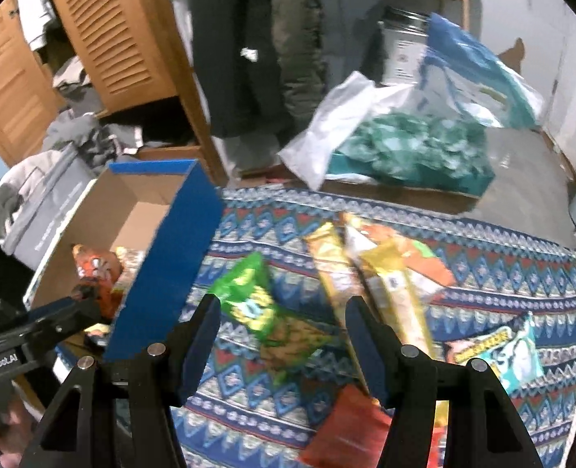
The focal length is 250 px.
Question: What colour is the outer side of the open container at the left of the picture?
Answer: The outer side of the open container is blue.

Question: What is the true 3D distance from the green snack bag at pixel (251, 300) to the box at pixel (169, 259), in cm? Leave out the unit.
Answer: 12.2

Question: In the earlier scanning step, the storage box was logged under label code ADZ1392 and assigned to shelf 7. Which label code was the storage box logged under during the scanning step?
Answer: The storage box was logged under label code ADZ1392.

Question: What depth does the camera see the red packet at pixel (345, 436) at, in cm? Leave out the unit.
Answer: 18.9

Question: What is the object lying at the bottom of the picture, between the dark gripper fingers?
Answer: A red packet

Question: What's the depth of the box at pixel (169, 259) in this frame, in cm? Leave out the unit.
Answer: 28.3

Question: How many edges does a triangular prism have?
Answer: A triangular prism has nine edges.

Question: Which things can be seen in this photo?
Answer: The photo shows an open box, several colourful packets, a patterned cloth, plastic bags, a jar, clothing and slatted wooden doors.

